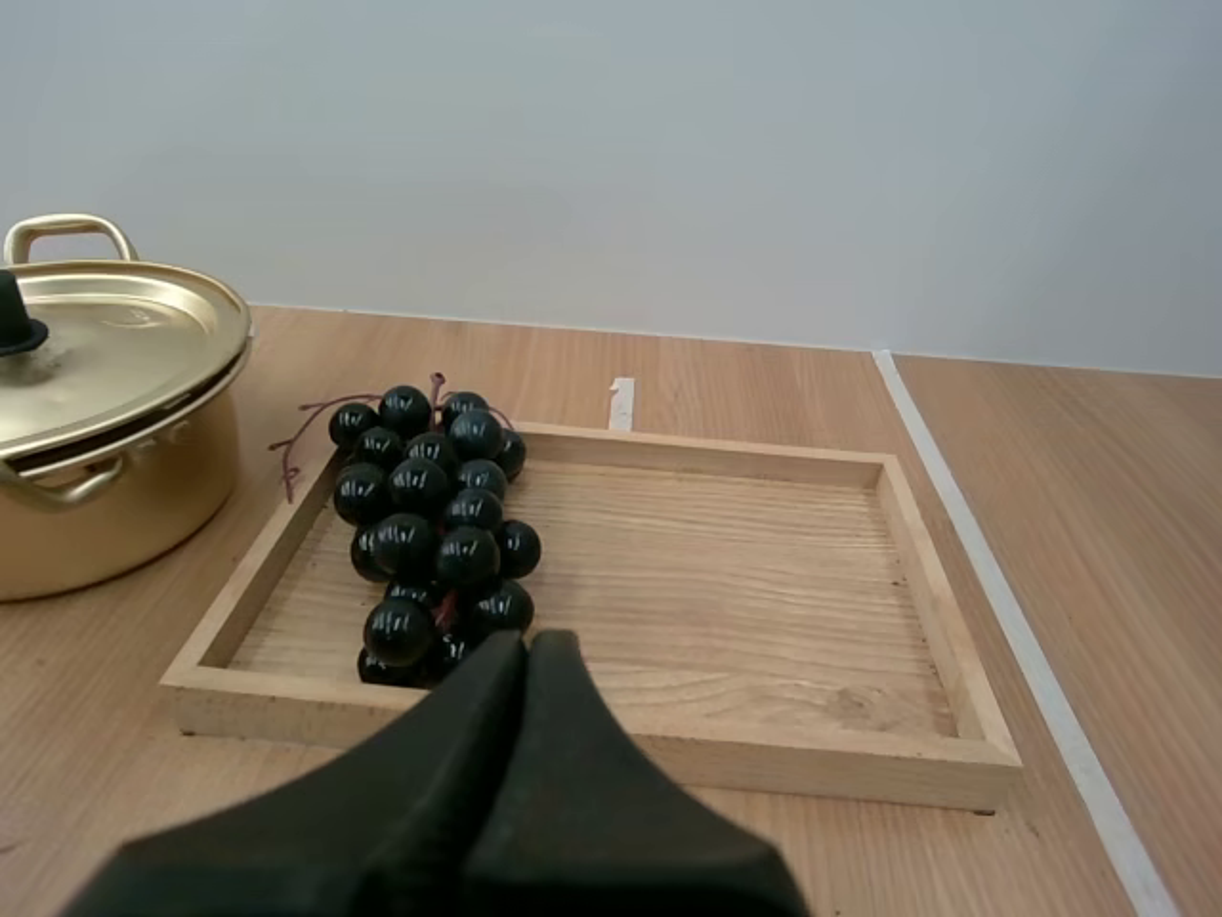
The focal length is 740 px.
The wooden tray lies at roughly 11.0 inches from the camera.
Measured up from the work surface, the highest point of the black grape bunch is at 2.4 inches.
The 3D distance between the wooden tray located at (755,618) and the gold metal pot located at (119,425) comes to 9.1 inches.
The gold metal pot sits 9.5 inches from the camera.
